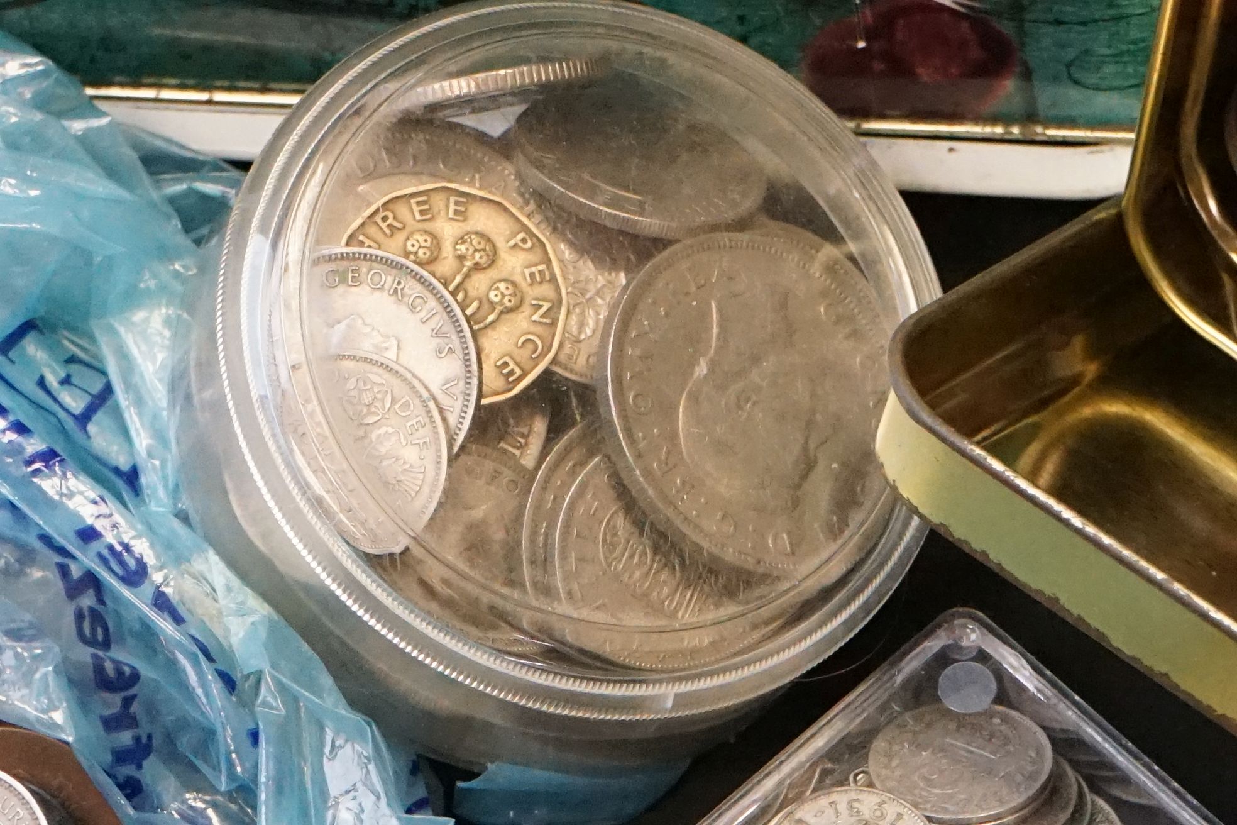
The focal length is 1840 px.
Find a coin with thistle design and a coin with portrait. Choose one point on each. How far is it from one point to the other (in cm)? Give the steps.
Coin with thistle design: pixel (480, 272), depth ≈ 16.9 cm
Coin with portrait: pixel (748, 401), depth ≈ 17.1 cm
Gap across the image ≈ 2.7 cm
Depth gap = 17.1 - 16.9 = 0.2 cm
Total distance = sqrt(gap across the image^2 + depth gap^2) = sqrt(2.7^2 + 0.2^2) = 2.7 cm
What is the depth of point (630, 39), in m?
0.180
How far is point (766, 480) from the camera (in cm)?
16.9
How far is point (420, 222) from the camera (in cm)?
16.9
